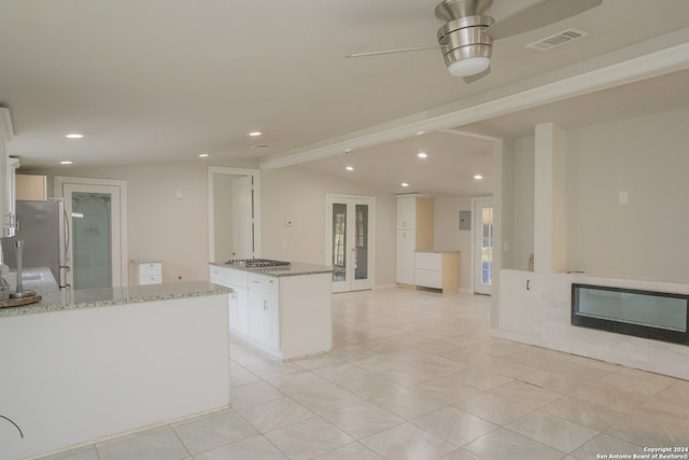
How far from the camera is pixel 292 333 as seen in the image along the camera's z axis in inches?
174

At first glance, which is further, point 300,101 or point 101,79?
point 300,101

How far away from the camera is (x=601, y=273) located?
15.7 feet

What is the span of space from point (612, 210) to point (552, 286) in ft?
3.47

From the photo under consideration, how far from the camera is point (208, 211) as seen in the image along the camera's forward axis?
22.8ft

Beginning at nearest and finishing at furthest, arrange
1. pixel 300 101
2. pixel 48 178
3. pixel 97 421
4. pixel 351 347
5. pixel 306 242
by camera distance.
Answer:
pixel 97 421
pixel 300 101
pixel 351 347
pixel 48 178
pixel 306 242

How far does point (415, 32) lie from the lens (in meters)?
2.15

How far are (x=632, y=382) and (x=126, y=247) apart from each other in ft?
20.6

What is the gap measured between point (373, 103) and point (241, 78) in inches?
57.5

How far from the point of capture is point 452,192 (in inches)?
338

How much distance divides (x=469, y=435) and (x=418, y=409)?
47 centimetres

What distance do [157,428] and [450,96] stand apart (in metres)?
3.38

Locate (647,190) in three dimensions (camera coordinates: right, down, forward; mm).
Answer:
(3146, -414, 4441)

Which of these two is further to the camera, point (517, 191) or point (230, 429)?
point (517, 191)

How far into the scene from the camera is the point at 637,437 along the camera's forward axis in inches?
108

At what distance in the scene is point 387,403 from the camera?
3.28 metres

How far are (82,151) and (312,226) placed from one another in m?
4.49

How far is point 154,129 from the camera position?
12.3ft

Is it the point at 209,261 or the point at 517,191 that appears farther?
the point at 209,261

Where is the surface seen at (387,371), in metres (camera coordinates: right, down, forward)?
(0.40, 1.33, 4.02)

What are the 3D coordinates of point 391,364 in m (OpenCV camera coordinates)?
(0.46, 1.32, 4.21)

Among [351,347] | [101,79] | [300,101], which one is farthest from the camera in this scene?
[351,347]

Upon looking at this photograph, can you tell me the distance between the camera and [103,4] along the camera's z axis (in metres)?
1.51
